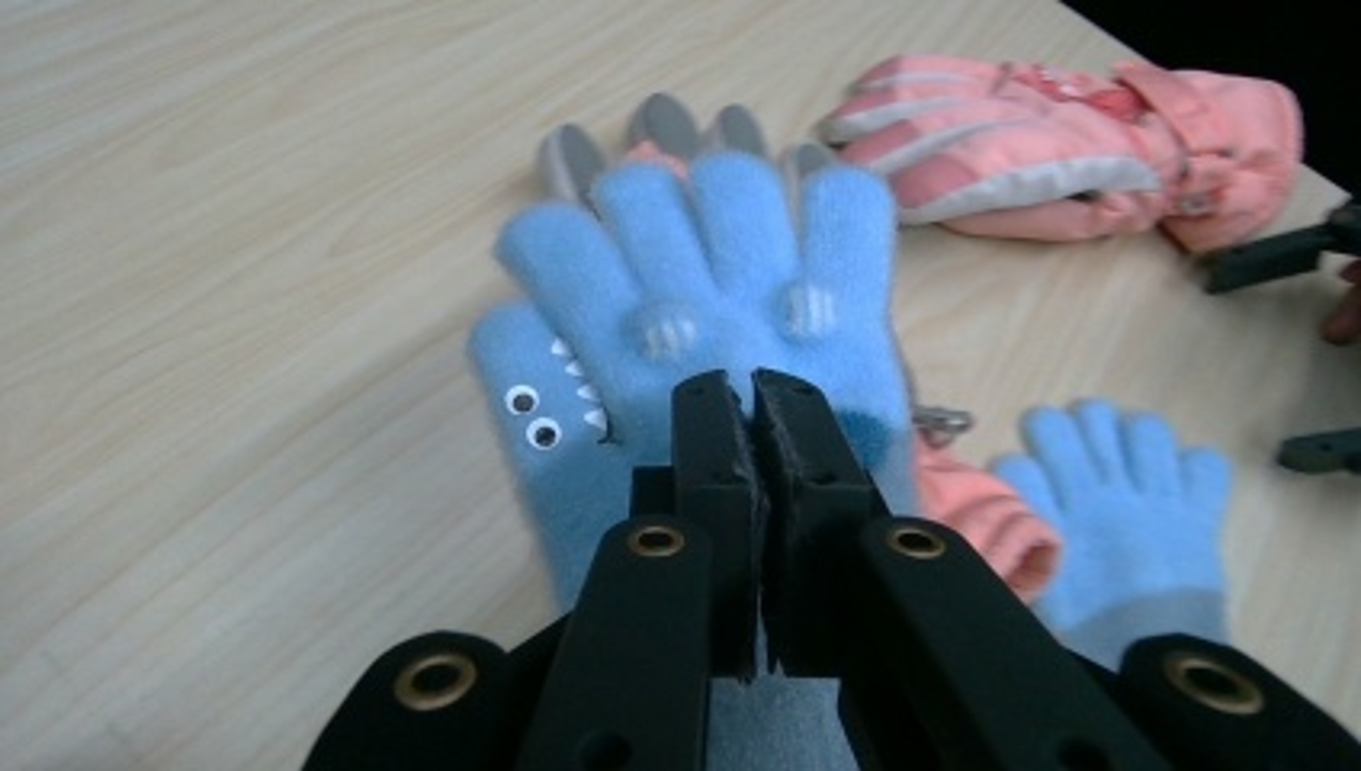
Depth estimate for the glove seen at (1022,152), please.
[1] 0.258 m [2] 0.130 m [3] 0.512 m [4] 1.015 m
1
